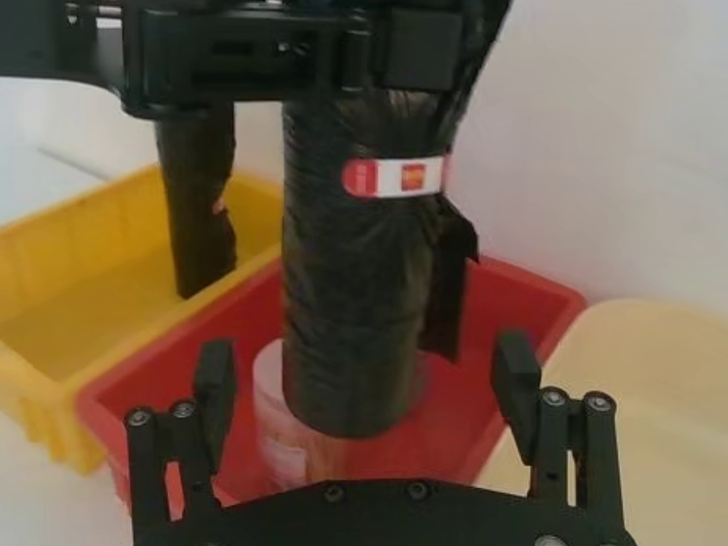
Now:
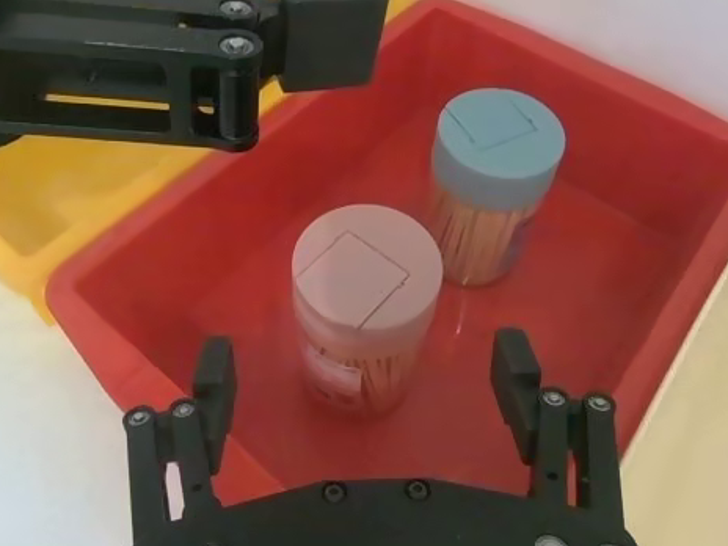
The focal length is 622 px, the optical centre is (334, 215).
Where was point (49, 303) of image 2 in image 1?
[76, 411]
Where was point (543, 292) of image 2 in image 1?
[446, 417]
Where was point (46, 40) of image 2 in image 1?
moved
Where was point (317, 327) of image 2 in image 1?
[273, 414]
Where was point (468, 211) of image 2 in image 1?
hidden
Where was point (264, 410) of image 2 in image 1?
hidden
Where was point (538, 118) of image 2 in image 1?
hidden
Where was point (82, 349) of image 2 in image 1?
[102, 437]
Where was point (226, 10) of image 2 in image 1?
moved
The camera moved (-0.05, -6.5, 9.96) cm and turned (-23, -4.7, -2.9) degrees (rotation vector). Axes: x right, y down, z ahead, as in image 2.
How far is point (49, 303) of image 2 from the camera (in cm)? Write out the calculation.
In image 1: (76, 411)
Lens distortion: small
With the camera's turn undone = (76, 411) rotated by (23, 4.7, 2.9) degrees = (140, 142)
Parallax in y = 142 - 303 = -161 px
Pixels from centre = 142 - 215 = -73 px
Depth = (focal length * move down - pixels from centre * move ahead) / parallax = (622 * (-6.5) - (-73) * 9.96) / (-161) = (-4043 - (-727.08)) / (-161) = -3315.92 / (-161) = 20.6 cm
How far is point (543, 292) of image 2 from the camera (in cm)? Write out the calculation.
In image 1: (446, 417)
Lens distortion: small
With the camera's turn undone = (446, 417) rotated by (23, 4.7, 2.9) degrees = (490, 168)
Parallax in y = 168 - 292 = -124 px
Pixels from centre = 168 - 215 = -47 px
Depth = (focal length * move down - pixels from centre * move ahead) / parallax = (622 * (-6.5) - (-47) * 9.96) / (-124) = (-4043 - (-468.12)) / (-124) = -3574.88 / (-124) = 28.8 cm
